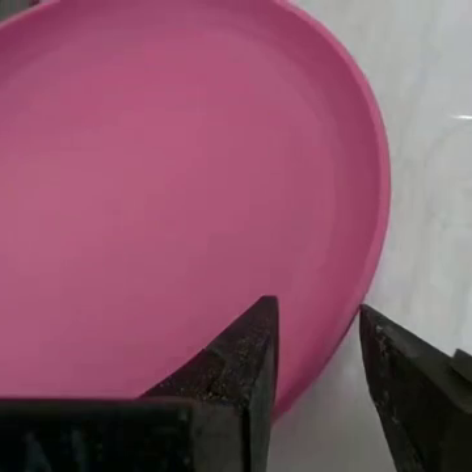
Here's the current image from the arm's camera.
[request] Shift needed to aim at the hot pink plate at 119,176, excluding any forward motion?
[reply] Left 72 mm, then up 19 mm.
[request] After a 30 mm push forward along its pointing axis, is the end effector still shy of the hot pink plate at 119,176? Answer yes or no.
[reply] Yes.
